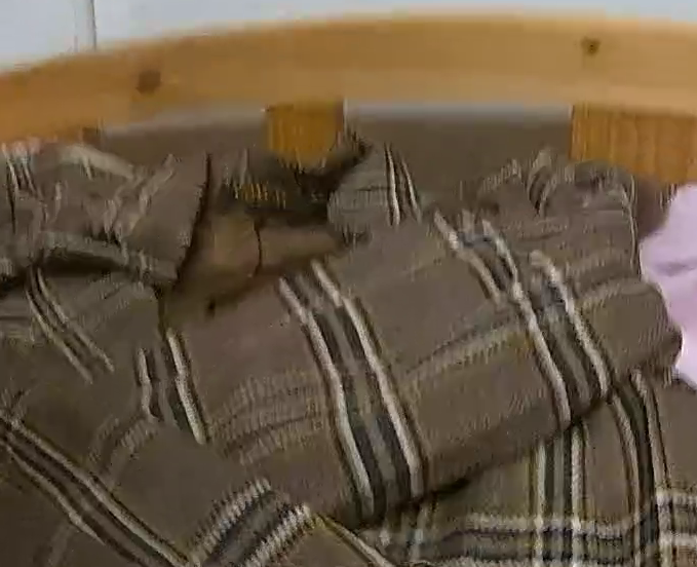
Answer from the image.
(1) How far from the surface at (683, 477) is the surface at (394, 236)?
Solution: Best guess: 15.4 cm.
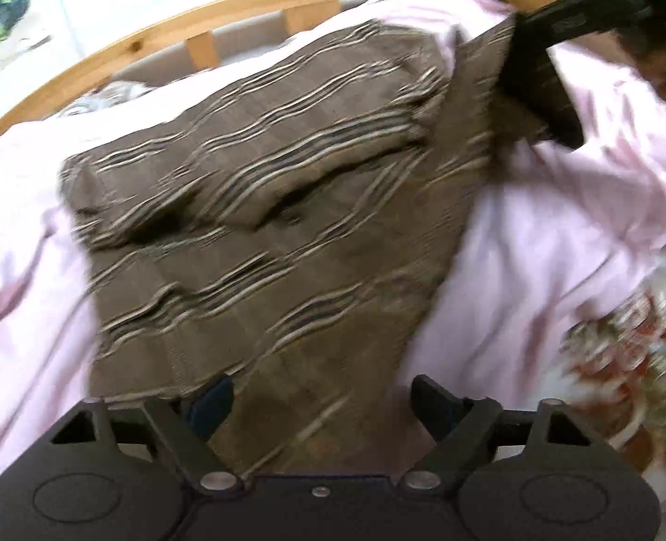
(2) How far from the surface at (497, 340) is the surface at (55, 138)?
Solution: Best guess: 53.4 cm.
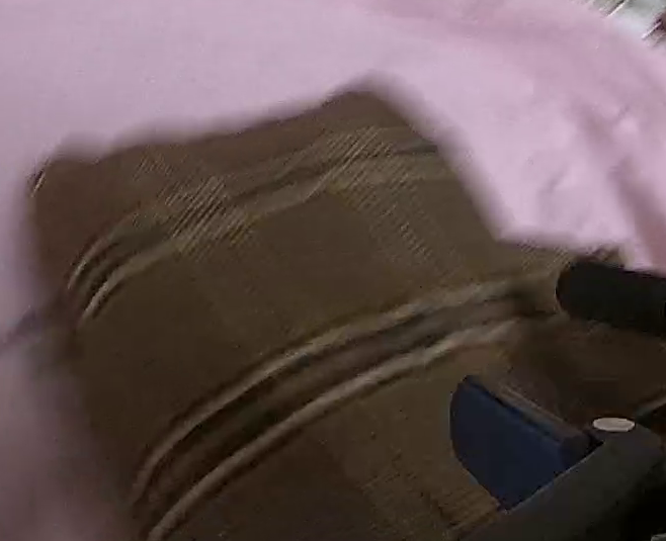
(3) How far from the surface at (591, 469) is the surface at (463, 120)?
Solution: Best guess: 40.8 cm.
